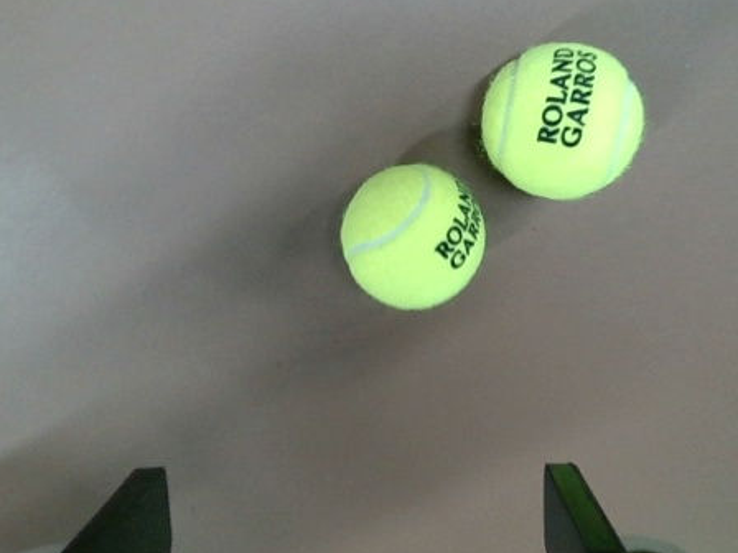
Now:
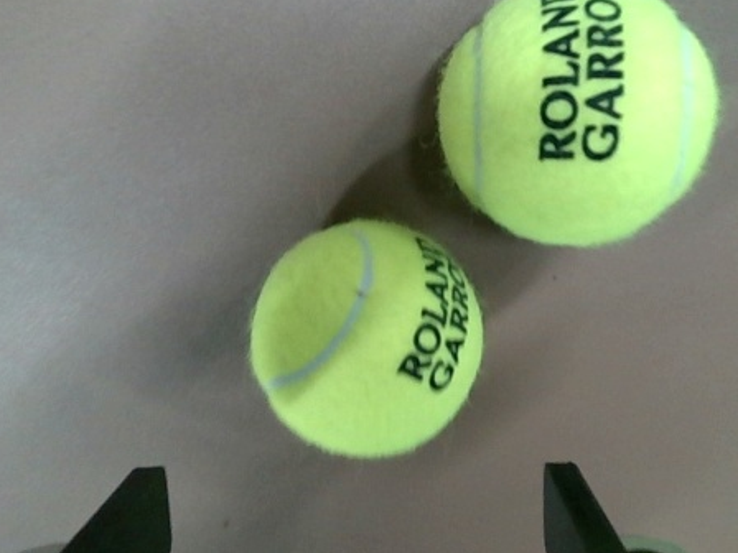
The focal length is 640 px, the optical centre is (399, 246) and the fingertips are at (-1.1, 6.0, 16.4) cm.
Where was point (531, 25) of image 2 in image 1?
[546, 67]
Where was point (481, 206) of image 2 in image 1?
[498, 166]
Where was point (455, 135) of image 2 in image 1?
[491, 120]
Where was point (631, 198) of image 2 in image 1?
[585, 171]
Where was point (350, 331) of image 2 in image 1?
[411, 222]
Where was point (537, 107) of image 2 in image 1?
[541, 112]
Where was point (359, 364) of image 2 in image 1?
[413, 242]
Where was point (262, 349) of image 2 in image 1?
[353, 226]
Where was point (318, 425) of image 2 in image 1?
[380, 277]
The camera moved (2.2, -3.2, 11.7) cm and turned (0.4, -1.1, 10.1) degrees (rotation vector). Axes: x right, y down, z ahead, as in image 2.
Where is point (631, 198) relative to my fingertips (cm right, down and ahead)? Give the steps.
Same point in image 1: (585, 171)
Lens distortion: small
Corrected for the turn = (585, 171) rotated by (-0.4, 1.1, -10.1) degrees = (582, 142)
Disparity in y = 142 - 198 = -56 px
Pixels from centre = 142 - 246 = -104 px
Depth = (focal length · move down - pixels from centre · move ahead) / disparity = (640 · (-3.2) - (-104) · 11.7) / (-56) = (-2048 - (-1216.8)) / (-56) = -831.2 / (-56) = 14.8 cm
Right of the camera = (x - centre x) · depth / focal length = (631 - 399) · 14.8 / 640 = 5.4 cm
Down from the camera = (y - centre y) · depth / focal length = (198 - 246) · 14.8 / 640 = -1.1 cm
Offset = (right, down, depth) - fingertips = (5.4, -1.1, 14.8) - (-1.1, 6.0, 16.4) = (6.5, -7.1, -1.6) cm
Is that point where the fingertips would close? no
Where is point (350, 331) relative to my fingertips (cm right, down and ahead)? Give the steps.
Same point in image 1: (411, 222)
Lens distortion: small
Corrected for the turn = (411, 222) rotated by (-0.4, 1.1, -10.1) degrees = (419, 224)
Disparity in y = 224 - 331 = -107 px
Pixels from centre = 224 - 246 = -22 px
Depth = (focal length · move down - pixels from centre · move ahead) / disparity = (640 · (-3.2) - (-22) · 11.7) / (-107) = (-2048 - (-257.4)) / (-107) = -1790.6 / (-107) = 16.7 cm
Right of the camera = (x - centre x) · depth / focal length = (350 - 399) · 16.7 / 640 = -1.3 cm
Down from the camera = (y - centre y) · depth / focal length = (331 - 246) · 16.7 / 640 = 2.2 cm
Offset = (right, down, depth) - fingertips = (-1.3, 2.2, 16.7) - (-1.1, 6.0, 16.4) = (-0.2, -3.8, 0.3) cm
Is that point where the fingertips would close? no
